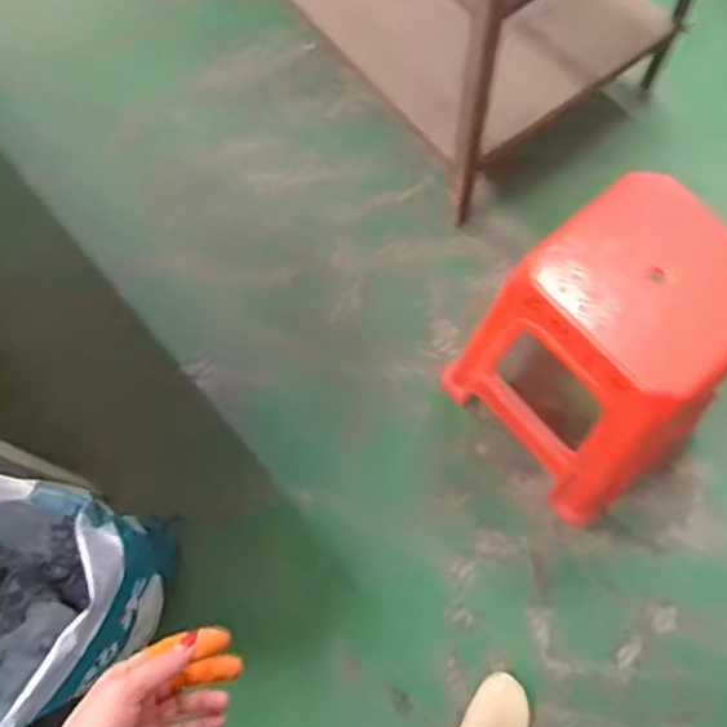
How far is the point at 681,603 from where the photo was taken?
1.341 m

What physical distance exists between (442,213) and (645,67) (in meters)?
0.603

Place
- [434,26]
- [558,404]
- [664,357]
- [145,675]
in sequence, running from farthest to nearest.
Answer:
[434,26], [558,404], [664,357], [145,675]

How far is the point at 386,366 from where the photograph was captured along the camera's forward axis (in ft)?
5.064

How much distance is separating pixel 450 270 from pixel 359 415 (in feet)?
1.184

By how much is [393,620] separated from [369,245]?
78.1 centimetres

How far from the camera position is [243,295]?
5.162 ft

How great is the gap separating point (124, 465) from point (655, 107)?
1398mm

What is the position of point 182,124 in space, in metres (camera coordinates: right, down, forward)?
(-0.428, -0.568, 1.724)

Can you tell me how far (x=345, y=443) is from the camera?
155.1cm

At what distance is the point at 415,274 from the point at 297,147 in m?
0.421

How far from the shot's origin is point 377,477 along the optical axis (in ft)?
5.046

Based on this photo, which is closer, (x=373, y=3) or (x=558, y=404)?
(x=558, y=404)

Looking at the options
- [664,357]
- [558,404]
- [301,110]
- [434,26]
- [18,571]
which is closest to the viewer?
[664,357]

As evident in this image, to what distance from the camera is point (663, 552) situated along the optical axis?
1.380 m

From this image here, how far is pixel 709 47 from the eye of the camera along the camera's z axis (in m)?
1.593

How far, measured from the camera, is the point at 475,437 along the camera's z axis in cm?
139.4

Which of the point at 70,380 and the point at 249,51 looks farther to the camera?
the point at 249,51

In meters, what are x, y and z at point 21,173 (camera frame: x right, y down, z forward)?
(-0.767, -0.428, 1.650)

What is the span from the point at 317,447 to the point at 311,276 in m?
0.365

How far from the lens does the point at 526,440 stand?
1228 millimetres

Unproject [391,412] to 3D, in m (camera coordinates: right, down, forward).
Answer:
(0.062, 0.103, 1.536)
